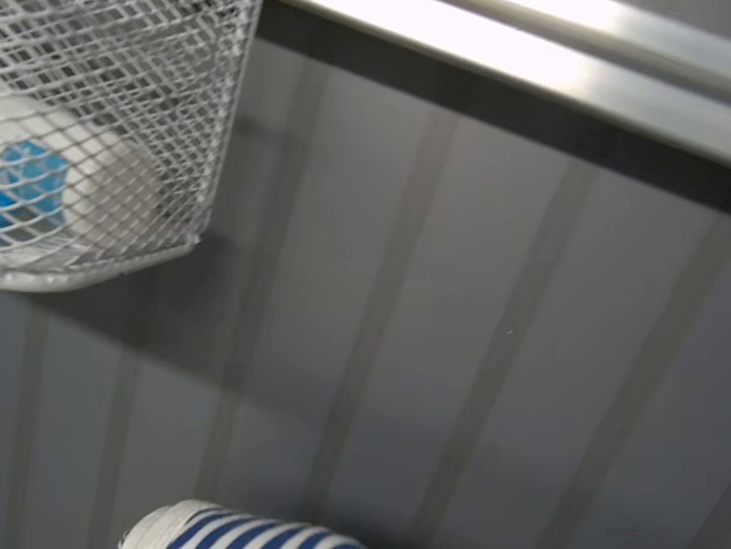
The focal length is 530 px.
1. Length of the straight line joining point (632, 21) and point (623, 185), in inches? Reply in plain English.
Approximately 2.3 in.
2. Length of the straight line joining point (146, 407) and point (68, 188), in inches? Reply in plain English.
Approximately 6.2 in.
3. Length of the straight line joining point (171, 94) and point (259, 256), in inches? Reply in plain English.
Approximately 3.4 in.
4. Point (171, 94): less than 11 in from camera? Answer yes or no.
yes
